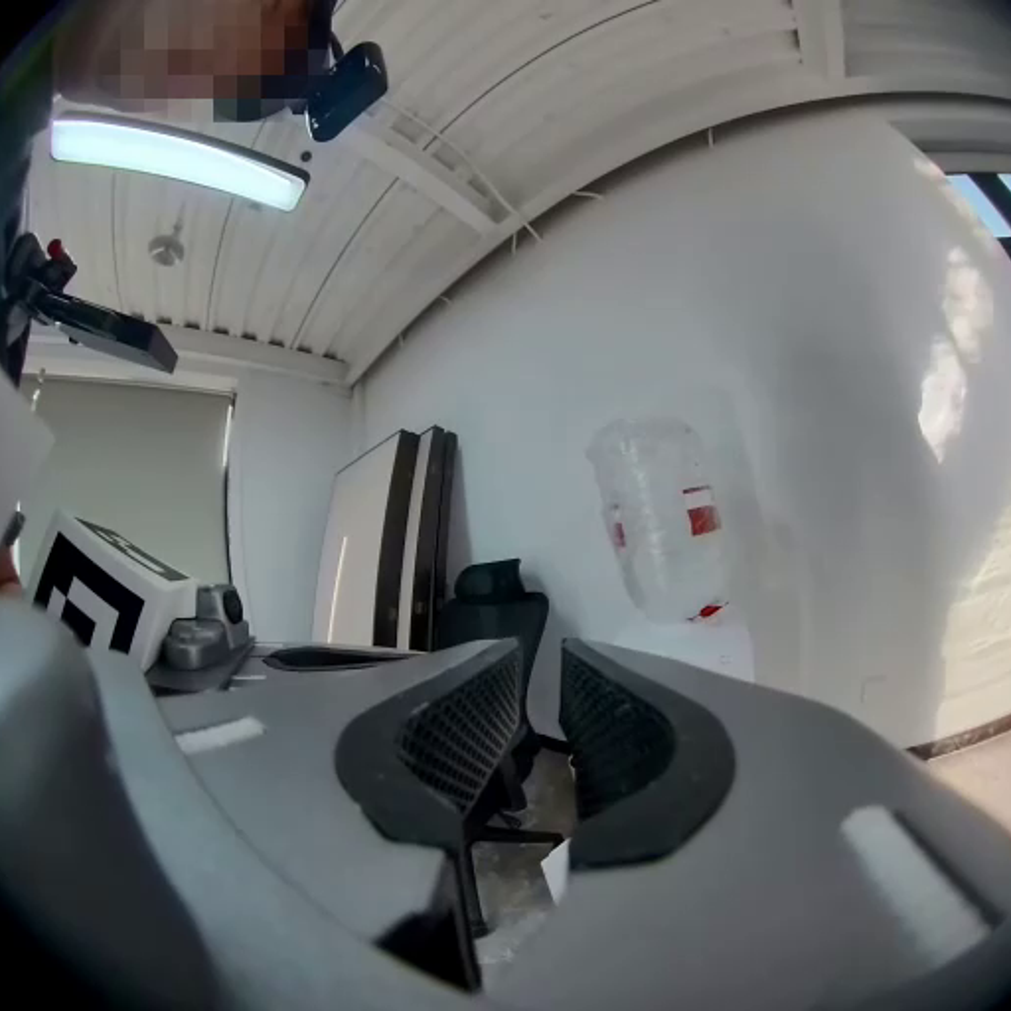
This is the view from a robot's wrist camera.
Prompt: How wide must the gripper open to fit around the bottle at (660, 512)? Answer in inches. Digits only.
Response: 10

